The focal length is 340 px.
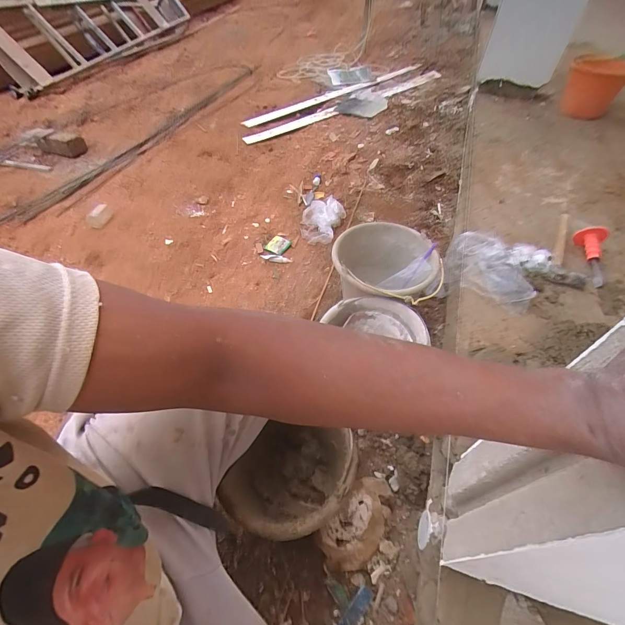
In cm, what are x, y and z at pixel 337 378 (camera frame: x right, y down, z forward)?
(1.7, 4.4, 23.1)

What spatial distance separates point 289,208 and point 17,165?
1307 millimetres

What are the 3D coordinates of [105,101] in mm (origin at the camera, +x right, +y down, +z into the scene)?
(-1348, -1375, 2231)

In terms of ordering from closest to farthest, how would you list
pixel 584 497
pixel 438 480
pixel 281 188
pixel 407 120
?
pixel 584 497, pixel 438 480, pixel 281 188, pixel 407 120

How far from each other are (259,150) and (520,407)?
6.101 feet

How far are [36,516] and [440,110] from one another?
2.44 metres

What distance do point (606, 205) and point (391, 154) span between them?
91.9 cm

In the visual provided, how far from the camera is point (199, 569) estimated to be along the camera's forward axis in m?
0.44

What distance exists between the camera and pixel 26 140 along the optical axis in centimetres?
176.9

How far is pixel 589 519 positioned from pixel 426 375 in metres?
0.16

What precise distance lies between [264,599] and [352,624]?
6.30 inches

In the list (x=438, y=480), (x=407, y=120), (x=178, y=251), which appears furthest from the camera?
(x=407, y=120)

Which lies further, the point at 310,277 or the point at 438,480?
the point at 310,277

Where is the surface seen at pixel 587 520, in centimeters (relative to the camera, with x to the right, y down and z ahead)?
(19.0, 14.4, 23.7)

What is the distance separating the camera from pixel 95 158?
1.75 metres

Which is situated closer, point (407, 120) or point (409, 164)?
point (409, 164)

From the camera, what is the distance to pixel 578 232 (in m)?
1.00

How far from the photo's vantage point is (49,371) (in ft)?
0.61

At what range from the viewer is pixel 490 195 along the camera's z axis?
3.862 ft

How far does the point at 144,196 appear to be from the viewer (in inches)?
55.72

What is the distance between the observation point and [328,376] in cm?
23.2

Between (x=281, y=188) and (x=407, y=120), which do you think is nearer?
(x=281, y=188)

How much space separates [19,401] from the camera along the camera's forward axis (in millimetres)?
189
